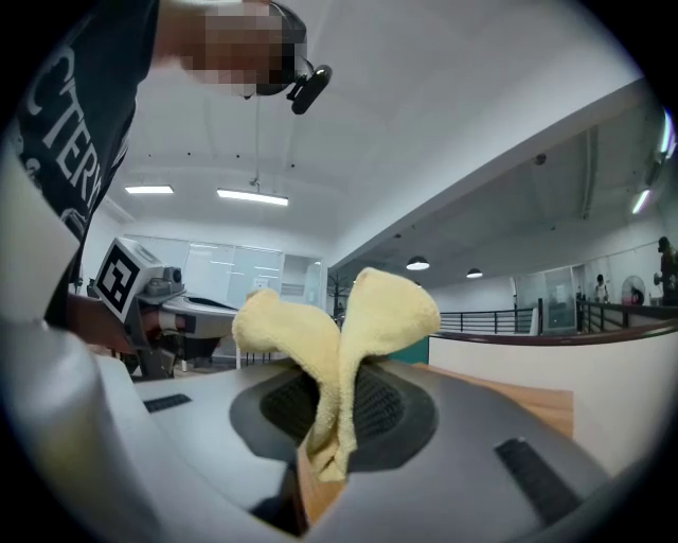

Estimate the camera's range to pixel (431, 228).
4.20 m.
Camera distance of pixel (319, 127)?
1.99 m.
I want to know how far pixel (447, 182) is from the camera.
1.12 m.
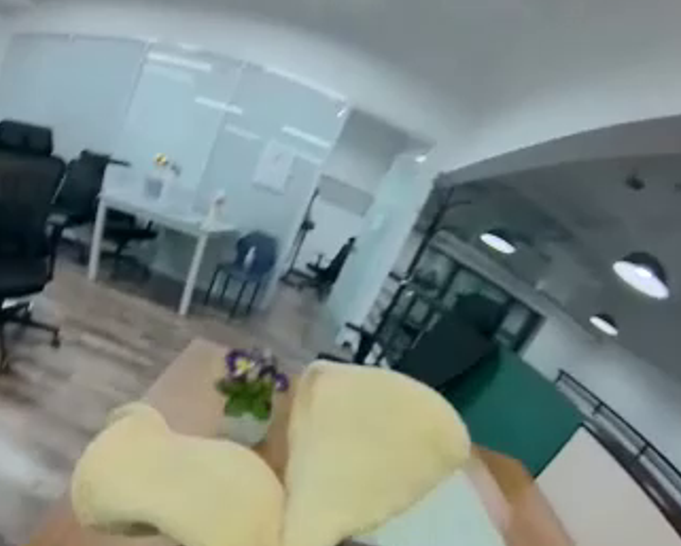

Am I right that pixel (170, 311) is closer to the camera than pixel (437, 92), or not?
Yes.
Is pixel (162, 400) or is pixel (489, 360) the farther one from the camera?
Pixel (489, 360).
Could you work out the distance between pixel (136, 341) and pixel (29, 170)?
1.18 m.
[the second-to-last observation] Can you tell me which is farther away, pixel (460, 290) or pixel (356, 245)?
Pixel (460, 290).
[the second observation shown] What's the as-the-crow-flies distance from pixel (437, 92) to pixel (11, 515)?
4.20 m.
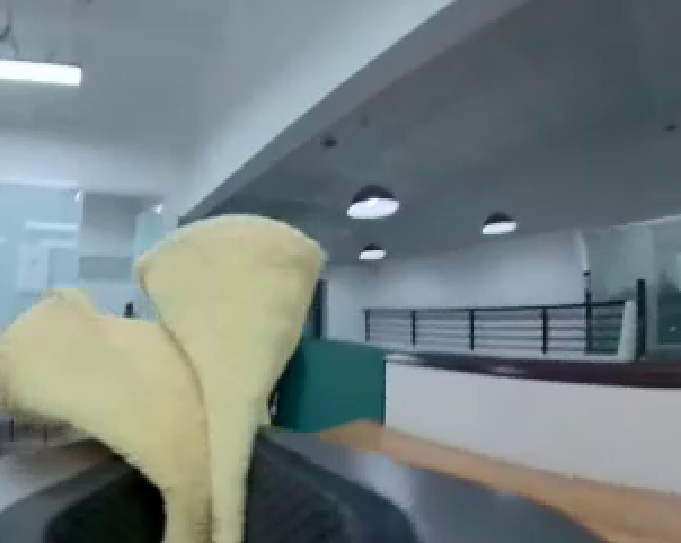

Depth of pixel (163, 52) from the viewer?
2.64 m.
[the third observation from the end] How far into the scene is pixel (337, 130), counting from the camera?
2.04 m.
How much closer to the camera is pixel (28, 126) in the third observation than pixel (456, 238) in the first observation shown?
2.20 m.
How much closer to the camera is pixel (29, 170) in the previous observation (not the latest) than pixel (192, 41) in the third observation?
1.37 m.
